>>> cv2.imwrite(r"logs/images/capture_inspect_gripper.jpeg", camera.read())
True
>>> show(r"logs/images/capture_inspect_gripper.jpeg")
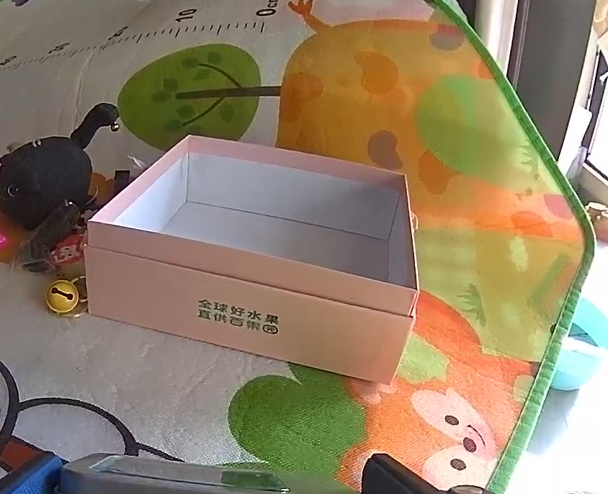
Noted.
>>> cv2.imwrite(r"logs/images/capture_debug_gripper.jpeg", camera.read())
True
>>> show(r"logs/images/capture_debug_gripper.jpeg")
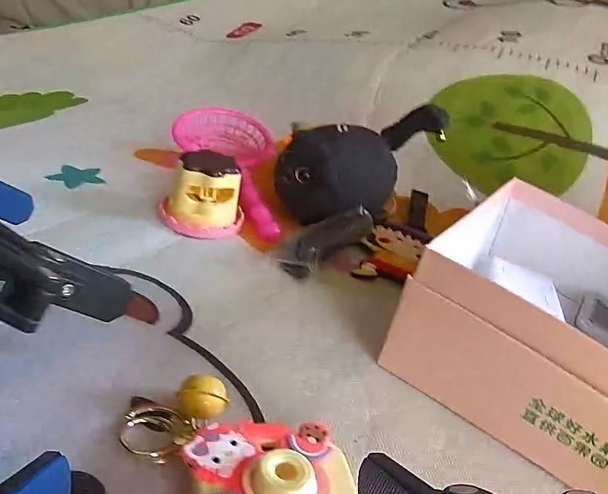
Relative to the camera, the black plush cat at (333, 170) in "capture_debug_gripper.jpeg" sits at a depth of 35.6 cm.
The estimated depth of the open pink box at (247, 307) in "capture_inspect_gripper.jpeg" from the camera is 31.2 cm.
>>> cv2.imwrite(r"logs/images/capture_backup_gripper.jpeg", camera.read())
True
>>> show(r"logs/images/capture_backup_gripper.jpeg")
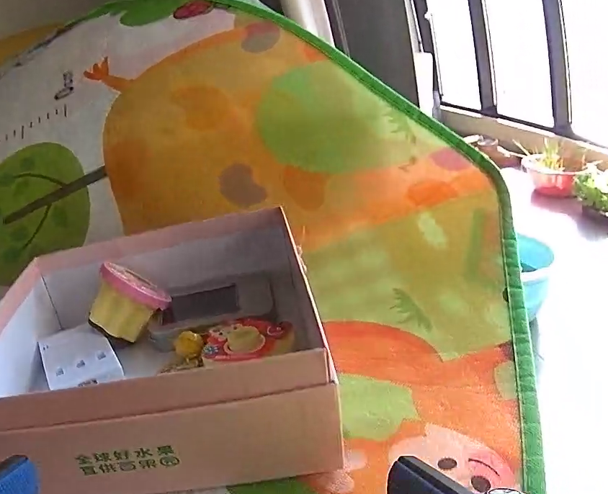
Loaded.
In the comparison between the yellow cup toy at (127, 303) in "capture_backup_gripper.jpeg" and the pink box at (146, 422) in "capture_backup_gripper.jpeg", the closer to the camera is the pink box.
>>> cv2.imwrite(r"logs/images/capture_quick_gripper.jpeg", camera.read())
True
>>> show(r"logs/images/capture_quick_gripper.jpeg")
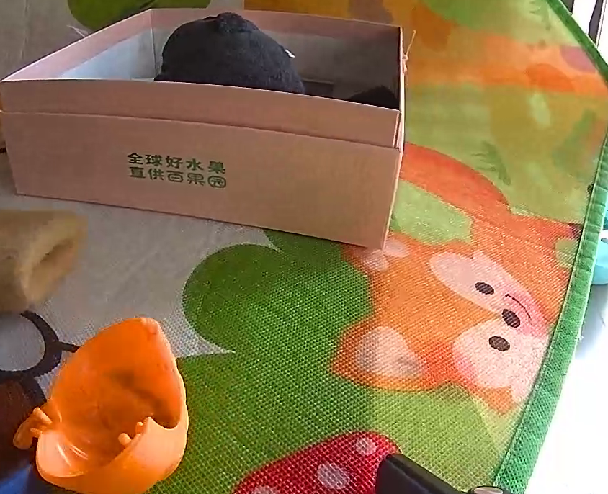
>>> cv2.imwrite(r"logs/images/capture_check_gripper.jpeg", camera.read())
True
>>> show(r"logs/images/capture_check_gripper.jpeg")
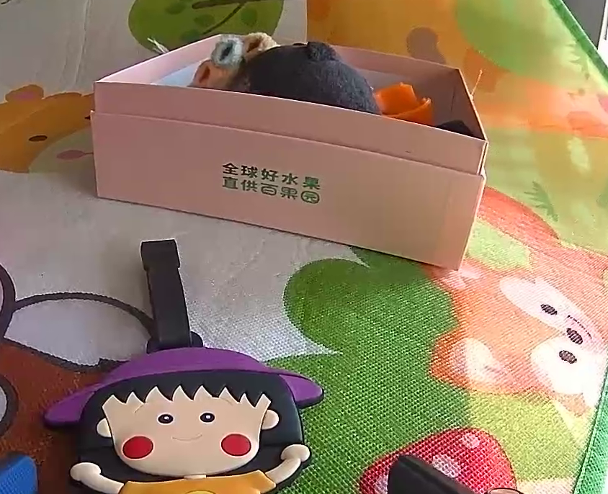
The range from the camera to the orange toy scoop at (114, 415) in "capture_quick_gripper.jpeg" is 12.0 cm.
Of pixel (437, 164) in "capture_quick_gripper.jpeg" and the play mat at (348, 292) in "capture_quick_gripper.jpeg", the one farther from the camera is pixel (437, 164) in "capture_quick_gripper.jpeg".
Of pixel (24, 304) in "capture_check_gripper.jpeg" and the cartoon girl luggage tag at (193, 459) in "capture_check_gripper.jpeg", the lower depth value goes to the cartoon girl luggage tag at (193, 459) in "capture_check_gripper.jpeg".
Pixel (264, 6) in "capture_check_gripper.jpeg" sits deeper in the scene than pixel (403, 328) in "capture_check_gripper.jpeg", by 25.4 cm.
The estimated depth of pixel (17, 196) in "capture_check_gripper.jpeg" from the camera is 28.8 cm.
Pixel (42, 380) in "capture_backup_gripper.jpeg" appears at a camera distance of 33.0 cm.
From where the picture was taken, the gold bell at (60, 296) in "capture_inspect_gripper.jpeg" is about 32.0 cm away.
